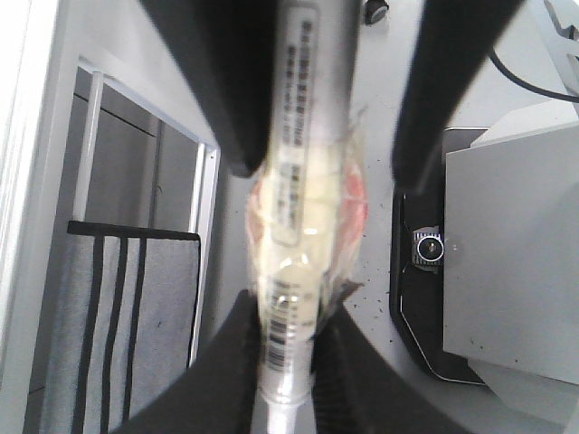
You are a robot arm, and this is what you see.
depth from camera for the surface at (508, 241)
around 63.0 centimetres
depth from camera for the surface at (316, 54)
around 7.3 centimetres
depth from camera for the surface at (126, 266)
around 45.3 centimetres
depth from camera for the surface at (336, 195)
around 8.6 centimetres
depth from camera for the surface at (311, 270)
around 9.0 centimetres
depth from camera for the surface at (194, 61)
around 7.0 centimetres
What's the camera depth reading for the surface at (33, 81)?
around 28.4 centimetres
